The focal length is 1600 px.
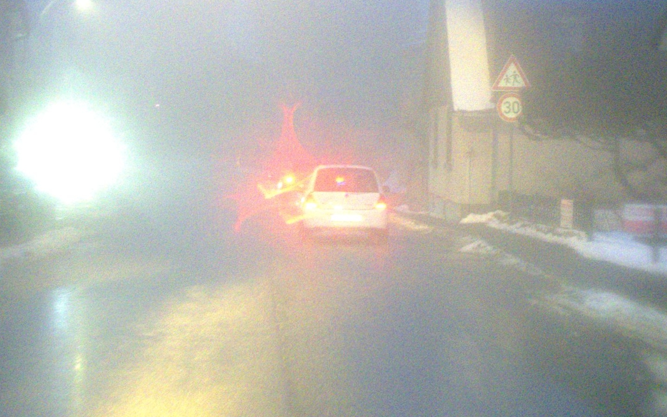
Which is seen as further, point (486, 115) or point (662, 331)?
point (486, 115)

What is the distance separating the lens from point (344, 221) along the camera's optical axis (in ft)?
93.0

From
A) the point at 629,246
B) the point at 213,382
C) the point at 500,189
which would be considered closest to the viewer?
the point at 213,382

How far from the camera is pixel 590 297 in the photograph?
18.5m

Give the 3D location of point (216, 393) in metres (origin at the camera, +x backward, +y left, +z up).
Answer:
(-10.22, 0.75, -1.17)

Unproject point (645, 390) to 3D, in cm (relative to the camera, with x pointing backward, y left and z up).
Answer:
(-1080, -209, -121)

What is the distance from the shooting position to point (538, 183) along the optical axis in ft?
119

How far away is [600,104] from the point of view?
29.5 meters

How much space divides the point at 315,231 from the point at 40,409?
19.2 metres

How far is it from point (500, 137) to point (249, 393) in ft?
86.9

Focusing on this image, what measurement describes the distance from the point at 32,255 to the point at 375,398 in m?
13.2

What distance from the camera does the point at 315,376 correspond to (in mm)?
11338

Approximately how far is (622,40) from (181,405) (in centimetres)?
2128

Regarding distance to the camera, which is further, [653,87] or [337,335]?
[653,87]

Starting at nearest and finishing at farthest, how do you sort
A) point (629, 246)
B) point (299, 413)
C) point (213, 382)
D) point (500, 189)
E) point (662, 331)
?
point (299, 413) → point (213, 382) → point (662, 331) → point (629, 246) → point (500, 189)

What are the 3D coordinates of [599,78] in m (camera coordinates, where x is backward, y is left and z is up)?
(-30.27, -5.02, 2.44)

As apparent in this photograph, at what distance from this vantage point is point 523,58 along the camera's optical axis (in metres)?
32.8

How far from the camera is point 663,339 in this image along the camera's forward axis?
13661mm

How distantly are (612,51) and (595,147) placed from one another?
674 cm

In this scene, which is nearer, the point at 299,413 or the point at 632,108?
the point at 299,413

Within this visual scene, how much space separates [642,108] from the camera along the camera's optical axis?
2892cm

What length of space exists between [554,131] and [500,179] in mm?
4616

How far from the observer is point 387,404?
9891 mm
